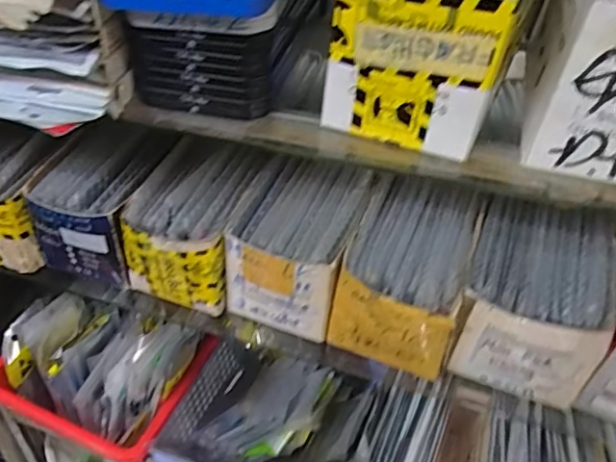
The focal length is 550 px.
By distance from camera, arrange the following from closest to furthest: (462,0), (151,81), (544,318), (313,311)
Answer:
(462,0) → (151,81) → (544,318) → (313,311)

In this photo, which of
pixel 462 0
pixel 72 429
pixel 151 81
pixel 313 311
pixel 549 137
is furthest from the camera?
pixel 72 429

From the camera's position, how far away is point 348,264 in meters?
0.427

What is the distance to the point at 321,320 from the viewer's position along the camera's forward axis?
18.24 inches

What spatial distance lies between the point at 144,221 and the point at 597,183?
0.321 meters

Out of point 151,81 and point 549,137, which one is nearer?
point 549,137

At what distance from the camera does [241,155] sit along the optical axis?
52.3 cm

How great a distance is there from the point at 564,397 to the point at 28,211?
0.470 metres

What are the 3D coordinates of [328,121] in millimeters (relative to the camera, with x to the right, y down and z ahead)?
(12, -70, 362)

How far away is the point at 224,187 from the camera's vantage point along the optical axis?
0.490 metres

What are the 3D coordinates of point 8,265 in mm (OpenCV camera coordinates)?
(-294, 33, 499)

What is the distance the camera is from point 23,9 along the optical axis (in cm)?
28.8

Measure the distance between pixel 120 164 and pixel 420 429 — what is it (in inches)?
15.11

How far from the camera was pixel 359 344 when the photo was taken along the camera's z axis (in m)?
0.463

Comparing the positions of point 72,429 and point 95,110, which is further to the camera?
point 72,429

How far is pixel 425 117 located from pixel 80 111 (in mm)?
215

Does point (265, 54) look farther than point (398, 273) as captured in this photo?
No

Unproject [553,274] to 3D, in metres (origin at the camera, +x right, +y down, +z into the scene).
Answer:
(0.179, 0.033, 0.436)

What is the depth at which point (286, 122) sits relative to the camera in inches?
14.77

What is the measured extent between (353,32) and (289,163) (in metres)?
0.216

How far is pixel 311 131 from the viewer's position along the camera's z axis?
0.375 meters

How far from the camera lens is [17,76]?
34.2cm

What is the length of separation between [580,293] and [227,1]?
0.312 metres
